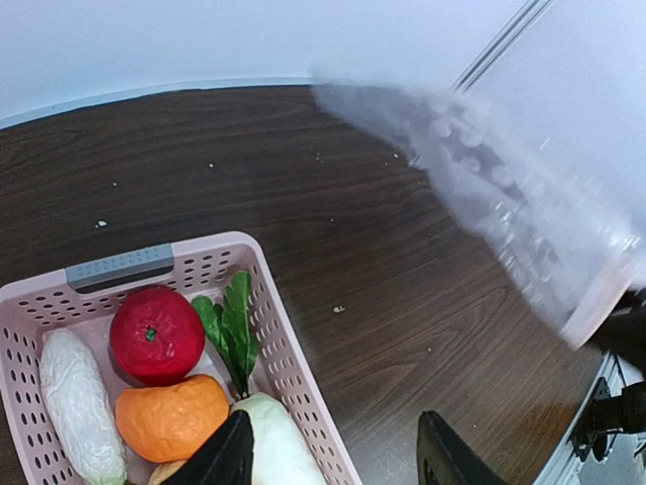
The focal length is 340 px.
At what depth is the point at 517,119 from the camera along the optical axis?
2.169 feet

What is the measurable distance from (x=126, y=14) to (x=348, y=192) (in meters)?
0.35

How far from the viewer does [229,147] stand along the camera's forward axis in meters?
0.38

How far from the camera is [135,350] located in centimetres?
19.8

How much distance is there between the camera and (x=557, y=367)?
1.548 ft

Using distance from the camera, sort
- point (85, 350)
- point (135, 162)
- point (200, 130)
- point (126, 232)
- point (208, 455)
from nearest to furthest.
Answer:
point (208, 455), point (85, 350), point (126, 232), point (135, 162), point (200, 130)

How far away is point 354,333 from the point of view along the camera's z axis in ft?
1.14

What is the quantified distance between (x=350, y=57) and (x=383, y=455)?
0.58m

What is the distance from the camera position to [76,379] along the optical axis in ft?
0.60

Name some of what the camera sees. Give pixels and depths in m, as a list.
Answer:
- radish [273, 445]: 0.219 m

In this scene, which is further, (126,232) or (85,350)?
(126,232)

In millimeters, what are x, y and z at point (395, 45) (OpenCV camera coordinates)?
(115, -373, 530)

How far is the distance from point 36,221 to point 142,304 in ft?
0.58

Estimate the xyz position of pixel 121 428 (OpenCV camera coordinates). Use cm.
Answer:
(-14.2, 11.9, 17.8)

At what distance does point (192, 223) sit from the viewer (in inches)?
12.68

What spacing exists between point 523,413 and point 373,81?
2.058 feet

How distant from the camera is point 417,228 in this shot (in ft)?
1.48

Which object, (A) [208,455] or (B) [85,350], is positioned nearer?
(A) [208,455]
